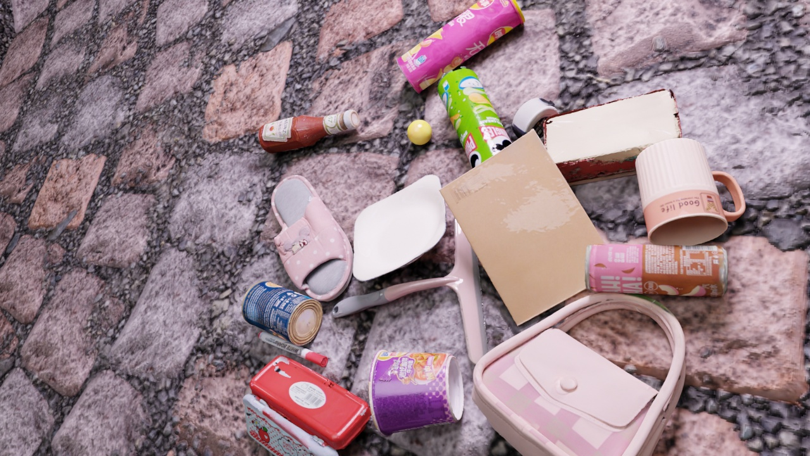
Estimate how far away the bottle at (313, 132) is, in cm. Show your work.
Opposite edges: (258, 139), (360, 121)
True size ≈ 19.0 cm
Size in pixels = √((360 - 258)² + (139 - 121)²) = 104 px
Focal length ≈ 580 px
Distance from the camera = focal length × true size / size in pixels = 580 × 19.0 / 104 = 106.0 cm
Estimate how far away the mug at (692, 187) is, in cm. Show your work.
Opposite edges: (640, 194), (743, 194)
True size ≈ 12.2 cm
Size in pixels = 743 - 640 = 103 px
Distance from the camera = focal length × true size / size in pixels = 580 × 12.2 / 103 = 68.7 cm
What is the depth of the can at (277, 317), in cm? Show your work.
Opposite edges: (245, 294), (319, 329)
True size ≈ 12.9 cm
Size in pixels = √((319 - 245)² + (329 - 294)²) = 82 px
Distance from the camera = focal length × true size / size in pixels = 580 × 12.9 / 82 = 91.2 cm
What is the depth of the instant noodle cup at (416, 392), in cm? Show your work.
Opposite edges: (368, 392), (463, 392)
True size ≈ 12.1 cm
Size in pixels = 463 - 368 = 95 px
Distance from the camera = focal length × true size / size in pixels = 580 × 12.1 / 95 = 73.9 cm
